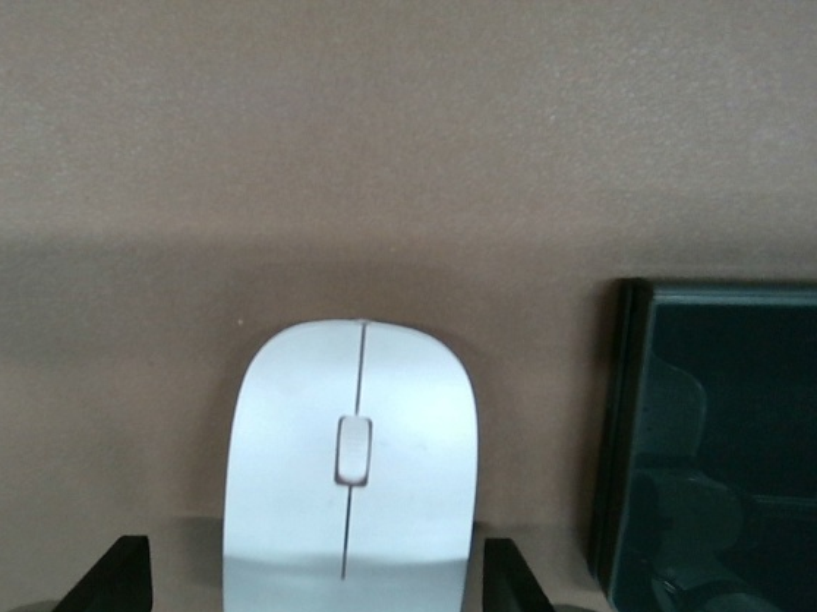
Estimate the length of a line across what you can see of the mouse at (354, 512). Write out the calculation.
True size ≈ 5.5 cm
Edge pixels: (224, 505), (471, 520)
Size in pixels = sqrt((471 - 224)^2 + (520 - 505)^2) = 247 px
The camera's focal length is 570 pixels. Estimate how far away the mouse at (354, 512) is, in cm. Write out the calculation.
Distance from the camera = focal length * true size / size in pixels = 570 * 5.5 / 247 = 12.7 cm
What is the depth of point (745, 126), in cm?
12.3
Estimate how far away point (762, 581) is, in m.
0.133
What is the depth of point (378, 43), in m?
0.122
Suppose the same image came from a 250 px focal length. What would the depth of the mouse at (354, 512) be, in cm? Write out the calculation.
Distance from the camera = focal length * true size / size in pixels = 250 * 5.5 / 247 = 5.6 cm
